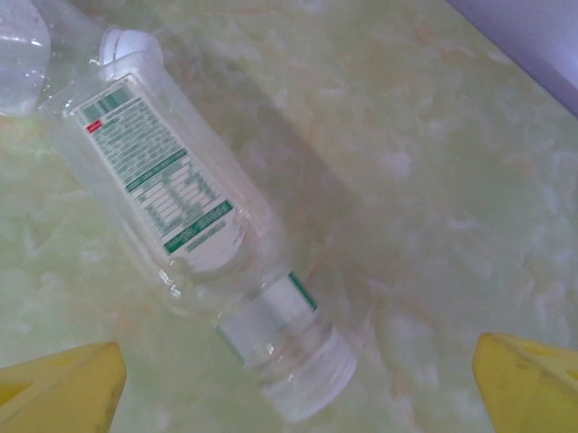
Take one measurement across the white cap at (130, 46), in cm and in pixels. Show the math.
Real size ≈ 2.6 cm
Endpoints: (101, 46), (160, 46)
Size in the image = 160 − 101 = 59 px
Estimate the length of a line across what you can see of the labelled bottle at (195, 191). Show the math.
Real size ≈ 5.3 cm
Endpoints: (126, 239), (237, 163)
Size in the image = √((237 − 126)² + (239 − 163)²) = 135 px
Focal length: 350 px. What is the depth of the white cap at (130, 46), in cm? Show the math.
Depth = focal length × real size / size in the image = 350 × 2.6 / 59 = 15.4 cm
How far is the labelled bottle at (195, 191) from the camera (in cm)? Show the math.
Depth = focal length × real size / size in the image = 350 × 5.3 / 135 = 13.7 cm
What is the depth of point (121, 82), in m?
0.140
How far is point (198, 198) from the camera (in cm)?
13.2
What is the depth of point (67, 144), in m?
0.139
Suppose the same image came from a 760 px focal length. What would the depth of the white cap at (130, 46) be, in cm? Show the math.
Depth = focal length × real size / size in the image = 760 × 2.6 / 59 = 33.5 cm
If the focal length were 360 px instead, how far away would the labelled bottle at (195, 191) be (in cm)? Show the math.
Depth = focal length × real size / size in the image = 360 × 5.3 / 135 = 14.1 cm
